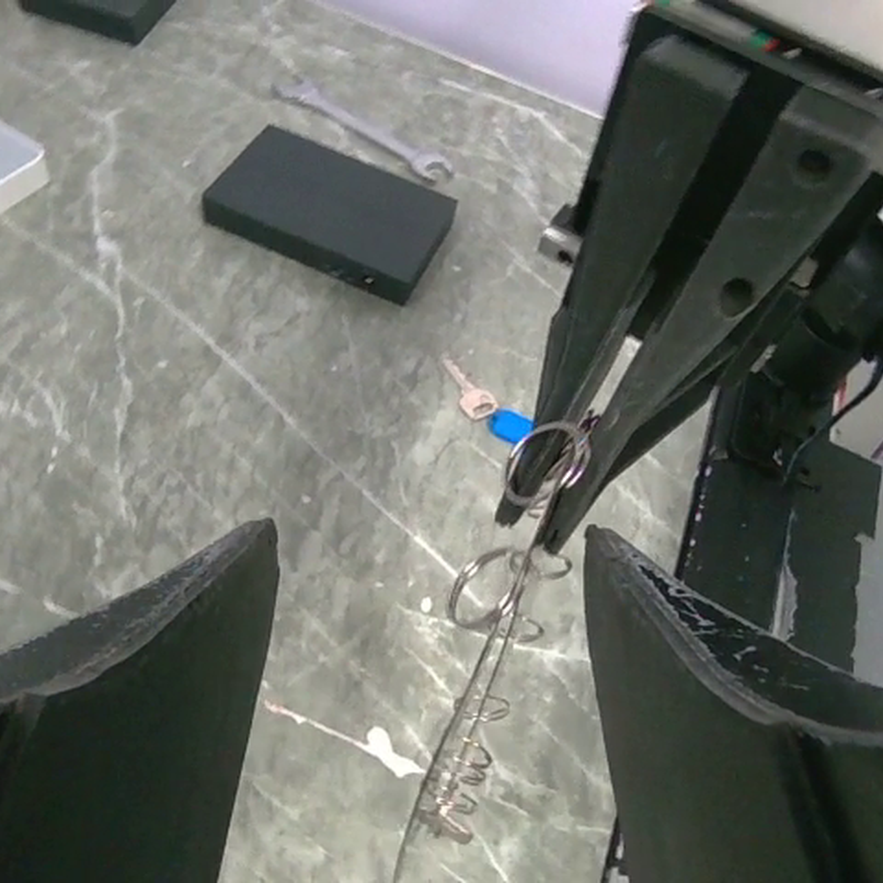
1. How much does the black box @ [298, 197] measure along its longest side?
a) 55 mm b) 94 mm c) 162 mm
c
